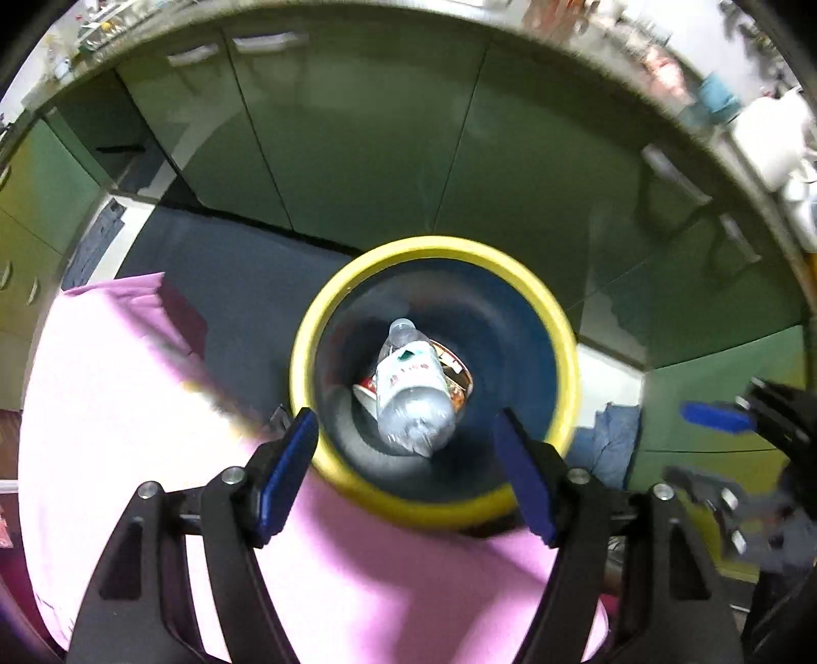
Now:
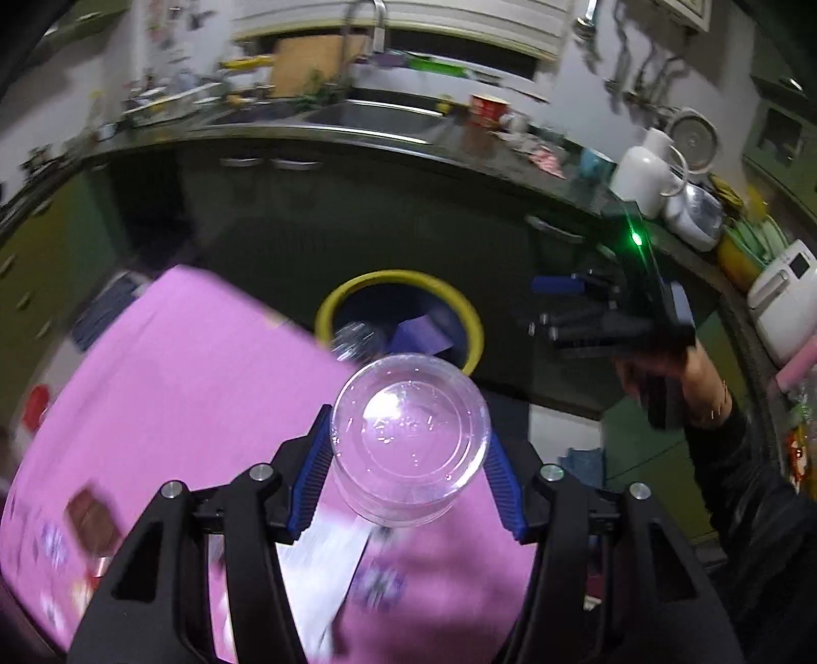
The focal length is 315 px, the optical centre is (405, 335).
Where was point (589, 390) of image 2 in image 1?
[644, 347]
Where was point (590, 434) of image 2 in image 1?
[632, 387]
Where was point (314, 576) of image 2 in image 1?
out of view
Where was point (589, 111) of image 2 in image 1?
out of view
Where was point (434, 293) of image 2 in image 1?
[506, 282]
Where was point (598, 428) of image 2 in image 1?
[641, 381]
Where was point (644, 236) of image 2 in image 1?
moved
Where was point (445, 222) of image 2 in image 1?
[516, 129]
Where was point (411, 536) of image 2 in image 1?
out of view
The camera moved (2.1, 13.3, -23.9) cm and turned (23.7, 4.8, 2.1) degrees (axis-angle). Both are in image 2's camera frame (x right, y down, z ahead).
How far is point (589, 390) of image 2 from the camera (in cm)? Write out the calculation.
Same point in image 1: (644, 347)
Lens distortion: too large to triangulate
Depth by eye ≈ 101.4 cm
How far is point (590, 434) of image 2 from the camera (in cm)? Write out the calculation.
Same point in image 1: (632, 387)
Lens distortion: too large to triangulate
Depth by eye ≈ 109.8 cm
